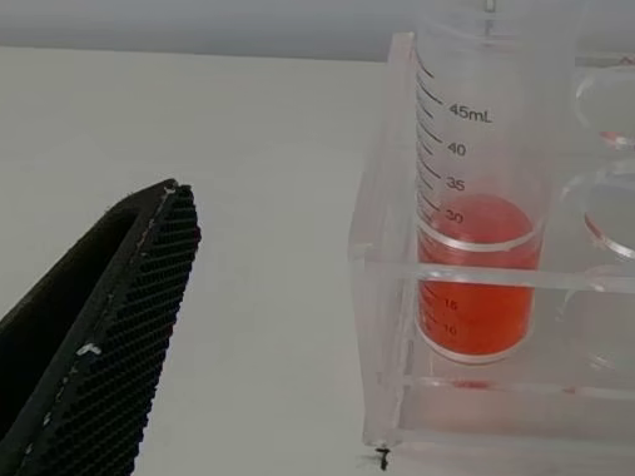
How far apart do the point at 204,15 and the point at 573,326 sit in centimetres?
20.5

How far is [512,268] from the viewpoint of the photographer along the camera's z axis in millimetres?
170

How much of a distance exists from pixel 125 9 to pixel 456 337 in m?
0.227

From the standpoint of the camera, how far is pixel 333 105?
12.43 inches

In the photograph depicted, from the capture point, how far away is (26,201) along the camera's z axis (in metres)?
0.292

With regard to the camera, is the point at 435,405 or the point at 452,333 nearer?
the point at 452,333

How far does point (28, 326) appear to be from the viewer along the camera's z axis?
0.322 ft

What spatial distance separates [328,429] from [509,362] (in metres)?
0.051

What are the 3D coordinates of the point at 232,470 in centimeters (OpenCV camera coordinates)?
(-2.0, 5.8, 21.1)

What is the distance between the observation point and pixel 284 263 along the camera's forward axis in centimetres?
25.9

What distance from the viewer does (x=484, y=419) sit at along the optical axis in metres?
0.210

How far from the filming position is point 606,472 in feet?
0.644

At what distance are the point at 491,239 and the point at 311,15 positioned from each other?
0.651 feet

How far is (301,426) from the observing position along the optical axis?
0.713 feet

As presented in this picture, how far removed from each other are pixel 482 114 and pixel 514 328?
0.214ft

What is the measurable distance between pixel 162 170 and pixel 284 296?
7.6 cm

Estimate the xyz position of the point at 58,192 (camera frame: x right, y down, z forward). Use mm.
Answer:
(-86, -16, 294)

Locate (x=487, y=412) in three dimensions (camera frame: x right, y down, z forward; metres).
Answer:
(0.045, 0.046, 0.211)

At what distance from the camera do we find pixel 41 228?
0.282m
